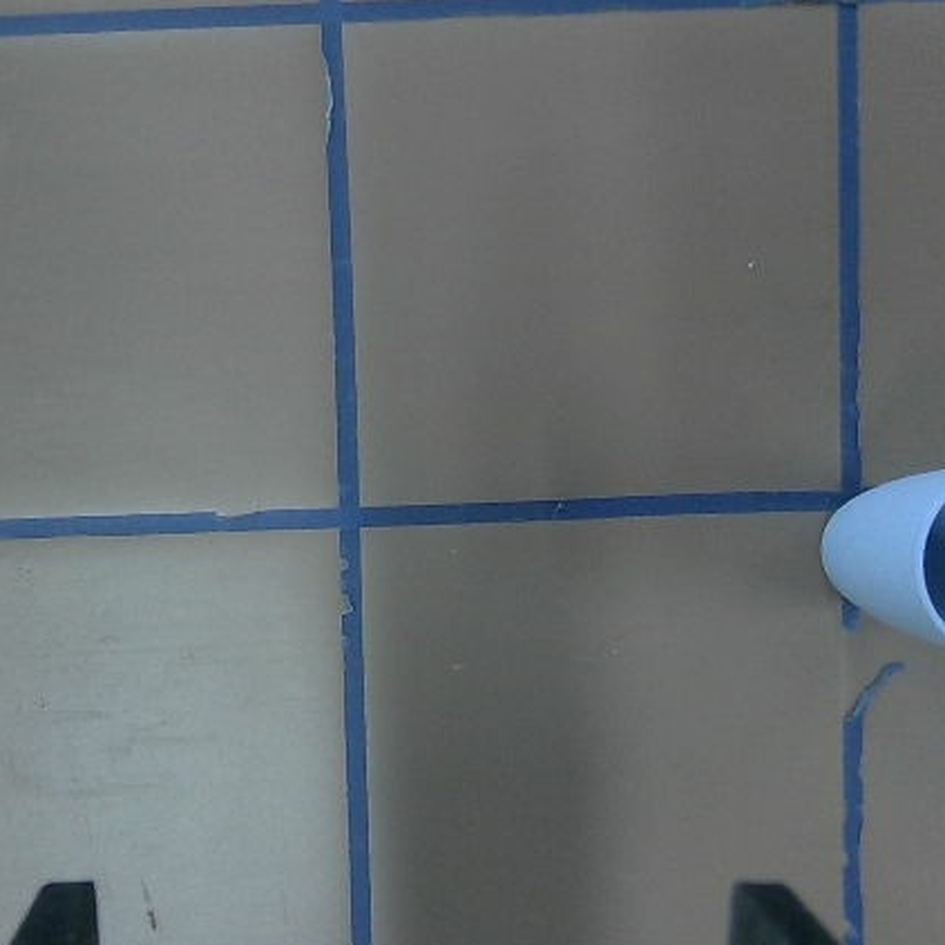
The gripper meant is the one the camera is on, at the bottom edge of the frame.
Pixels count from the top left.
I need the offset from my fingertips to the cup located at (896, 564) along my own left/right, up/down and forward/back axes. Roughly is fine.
right 214 millimetres / up 17 millimetres / forward 258 millimetres
